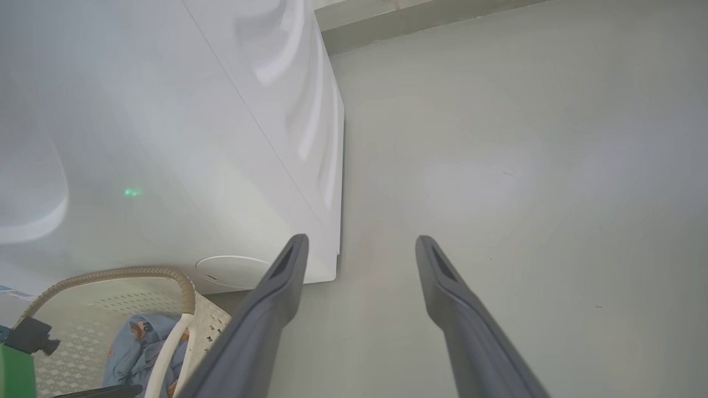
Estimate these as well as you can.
<question>What depth does the camera see the basket at 138,273 at?</question>
<answer>0.302 m.</answer>
<question>What depth does the camera see the washing machine at 194,139 at?</question>
<answer>0.167 m.</answer>
<question>What depth does the camera see the clothes at 130,354 at?</question>
<answer>0.342 m.</answer>
<question>What depth does the camera see point 654,212 at?</question>
<answer>0.315 m.</answer>
